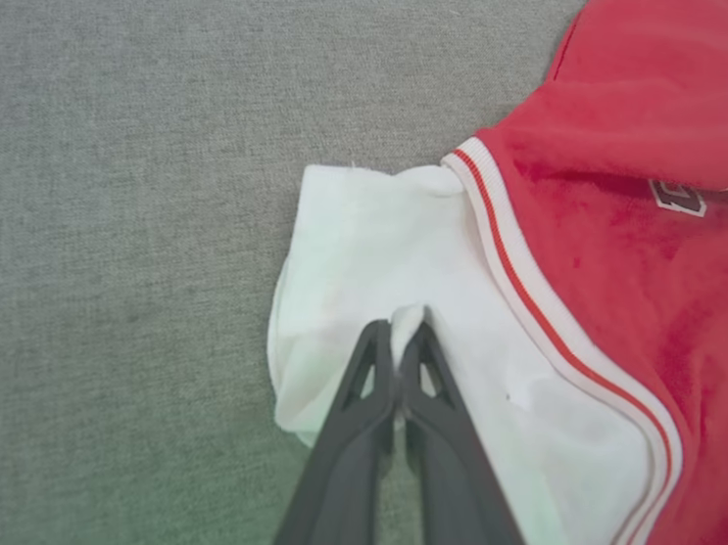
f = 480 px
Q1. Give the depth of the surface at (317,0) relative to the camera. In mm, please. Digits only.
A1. 201

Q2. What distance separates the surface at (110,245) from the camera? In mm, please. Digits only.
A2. 144

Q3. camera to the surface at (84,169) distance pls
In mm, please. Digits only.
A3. 153

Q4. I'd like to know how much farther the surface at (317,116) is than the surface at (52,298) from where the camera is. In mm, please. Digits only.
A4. 36

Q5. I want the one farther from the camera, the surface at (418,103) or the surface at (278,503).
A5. surface at (418,103)

